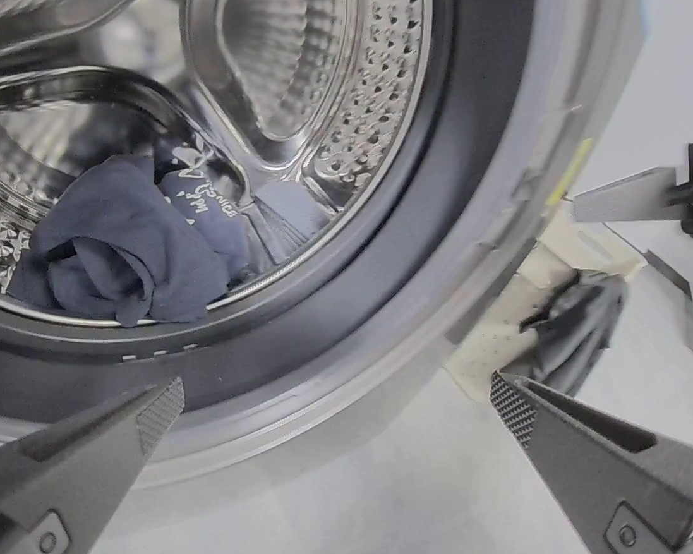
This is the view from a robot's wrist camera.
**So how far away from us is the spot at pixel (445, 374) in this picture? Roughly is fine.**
71 cm.

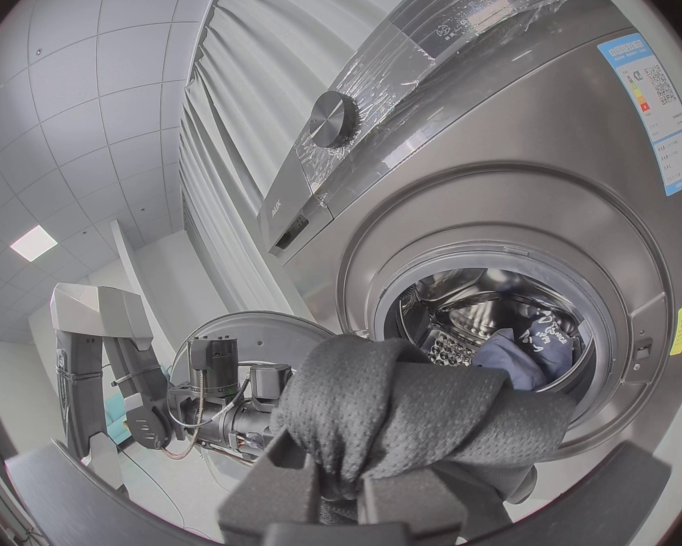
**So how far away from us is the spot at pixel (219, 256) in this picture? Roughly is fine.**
203 cm.

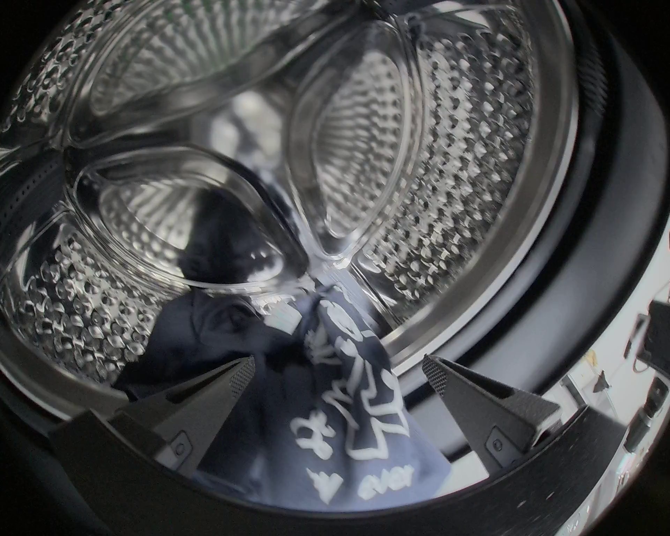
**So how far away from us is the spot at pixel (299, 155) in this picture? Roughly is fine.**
19 cm.

